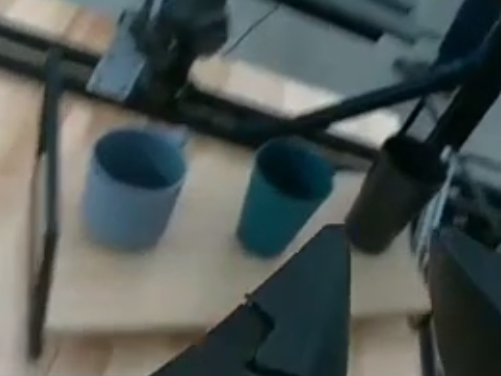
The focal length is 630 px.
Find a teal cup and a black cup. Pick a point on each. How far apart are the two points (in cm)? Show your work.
Teal cup: at (293, 172), depth: about 64.0 cm
Black cup: at (395, 191), depth: about 64.7 cm
Difference in the image plane: about 10.7 cm
Depth difference = 64.7 - 64.0 = 0.7 cm
Total distance = sqrt(difference in the image plane^2 + depth difference^2) = sqrt(10.7^2 + 0.7^2) = 10.7 cm
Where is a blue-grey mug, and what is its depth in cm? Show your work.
Pixel: (139, 162)
Edge pixels: (121, 249), (146, 127)
Apparent size = sqrt((146 - 121)^2 + (249 - 127)^2) = 125 px
Actual size: about 11.5 cm
Distance = focal length * actual size / apparent size = 630 * 11.5 / 125 = 58.0 cm
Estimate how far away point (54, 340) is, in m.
0.55
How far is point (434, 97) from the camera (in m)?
0.78
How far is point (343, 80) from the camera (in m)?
2.49
